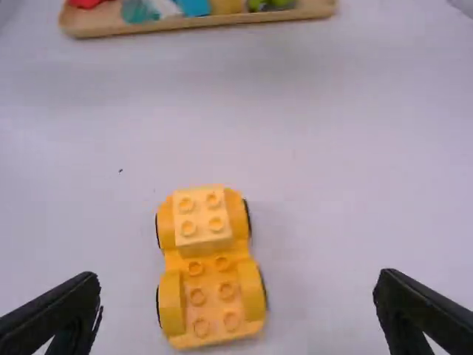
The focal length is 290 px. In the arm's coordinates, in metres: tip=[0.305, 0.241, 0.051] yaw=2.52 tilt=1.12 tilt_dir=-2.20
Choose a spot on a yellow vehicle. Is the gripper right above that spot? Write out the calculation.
Yellow vehicle: at (211, 289)
Where the gripper would land: (238, 333)
Offset right in the picture ~ -0.016 m
Offset up in the picture ~ 0.022 m
Picture right, in the arm's axes = (cos(yaw), sin(yaw)) = (cos(2.52), sin(2.52)) = (-0.813, 0.582)
Picture up, in the arm's axes = (-sin(yaw), cos(yaw)) = (-0.582, -0.813)
Move = offset right * picture right + offset up * picture up = -0.016 * (-0.813, 0.582) + 0.022 * (-0.582, -0.813) = (0.000, -0.027) m
Goal = tip + move = (0.305, 0.241) + (0.000, -0.027) = (0.305, 0.214) m
Distance to move = sqrt(0.000**2 + (-0.027)**2) = 0.027 m
Lined up (within 0.02 m)? 0.027 >= 0.02, so no
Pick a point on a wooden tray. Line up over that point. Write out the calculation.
Wooden tray: at (185, 24)
Where the gripper would land: (238, 333)
Offset right in the picture ~ -0.068 m
Offset up in the picture ~ 0.360 m
Picture right, in the arm's axes = (cos(yaw), sin(yaw)) = (cos(2.52), sin(2.52)) = (-0.813, 0.582)
Picture up, in the arm's axes = (-sin(yaw), cos(yaw)) = (-0.582, -0.813)
Move = offset right * picture right + offset up * picture up = -0.068 * (-0.813, 0.582) + 0.360 * (-0.582, -0.813) = (-0.154, -0.332) m
Goal = tip + move = (0.305, 0.241) + (-0.154, -0.332) = (0.151, -0.091) m
Distance to move = sqrt((-0.154)**2 + (-0.332)**2) = 0.366 m
Lined up before moving (within 0.02 m)? 0.366 >= 0.02, so no
